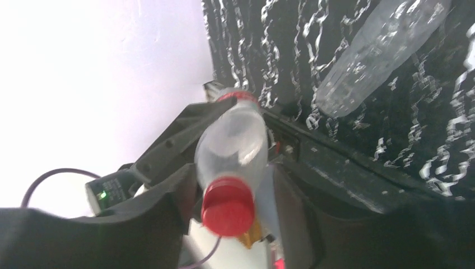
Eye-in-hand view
Prompt: Ignore everything else; how wide is the red cap seen at (228, 213)?
Response: 2.9 cm

Prompt: which one closer to camera, the bottle seen at (401, 23) or the red cap seen at (228, 213)?
Response: the red cap

Prompt: Using depth, how far is the bottle seen at (401, 23) from the red cap seen at (228, 213)?
Response: 25.1 cm

